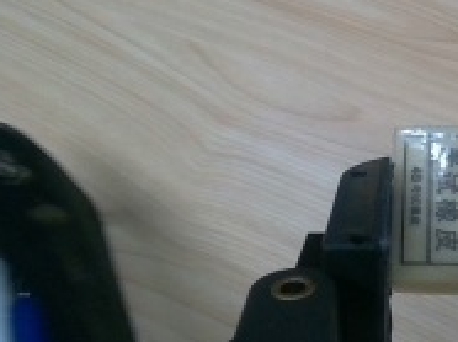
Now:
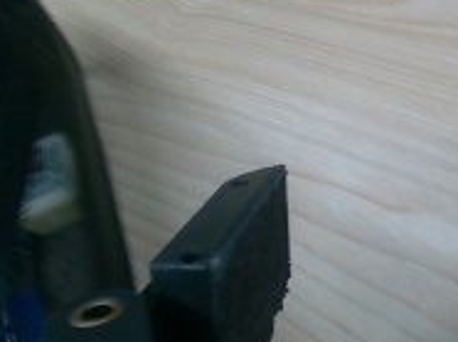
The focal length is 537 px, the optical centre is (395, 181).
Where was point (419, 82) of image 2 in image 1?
hidden
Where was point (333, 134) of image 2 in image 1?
hidden
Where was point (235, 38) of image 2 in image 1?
[264, 187]
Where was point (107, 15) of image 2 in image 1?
[125, 146]
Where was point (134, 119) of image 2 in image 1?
[161, 282]
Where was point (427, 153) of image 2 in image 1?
out of view
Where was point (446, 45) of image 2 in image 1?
out of view
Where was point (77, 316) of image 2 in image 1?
on the gripper
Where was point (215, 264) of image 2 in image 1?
on the gripper
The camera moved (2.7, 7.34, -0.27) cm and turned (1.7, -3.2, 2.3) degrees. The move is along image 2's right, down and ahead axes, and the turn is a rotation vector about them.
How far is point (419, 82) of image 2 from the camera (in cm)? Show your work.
In image 1: hidden, so can't triangulate
Depth by eye ~ 20.5 cm
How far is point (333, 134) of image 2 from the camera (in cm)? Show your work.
In image 1: hidden, so can't triangulate
Depth by eye ~ 19.7 cm
